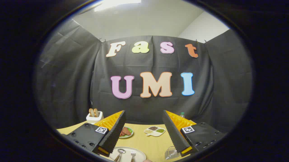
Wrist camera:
distance pixel (99, 82) to pixel (143, 138) (inches) = 35
depth reading for pixel (103, 77) (inches) = 34
pixel (200, 67) camera range (inches) = 31
